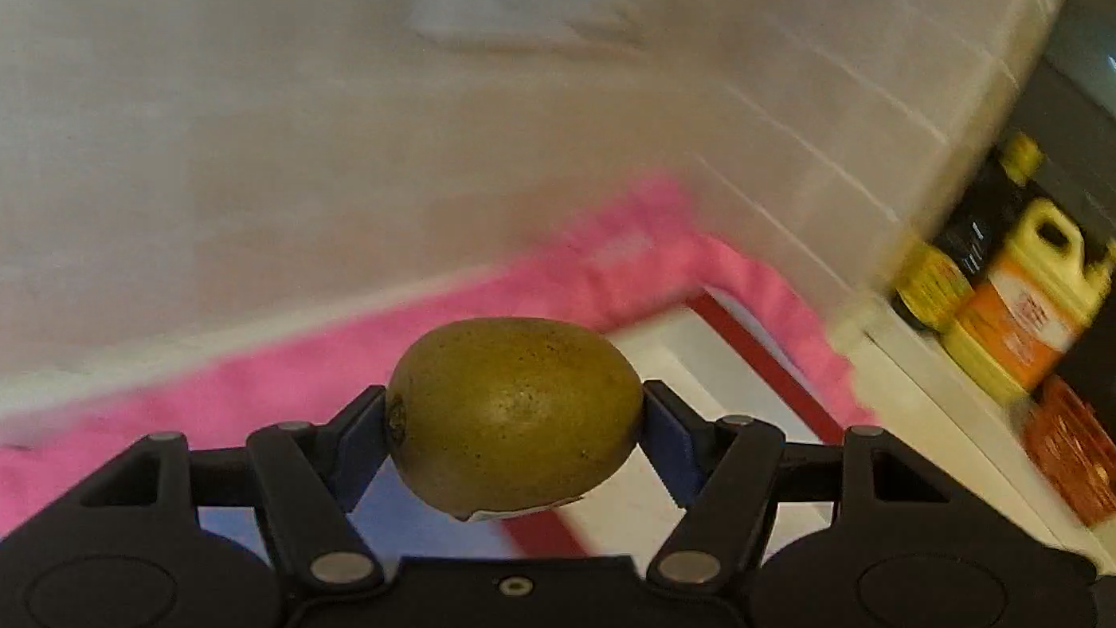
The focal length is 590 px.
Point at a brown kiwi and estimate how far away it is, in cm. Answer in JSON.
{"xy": [513, 413], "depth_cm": 12.0}
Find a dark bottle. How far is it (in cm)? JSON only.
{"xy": [991, 206], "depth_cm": 51.9}
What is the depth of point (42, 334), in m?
0.246
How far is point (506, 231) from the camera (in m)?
0.441
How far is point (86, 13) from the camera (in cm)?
17.8
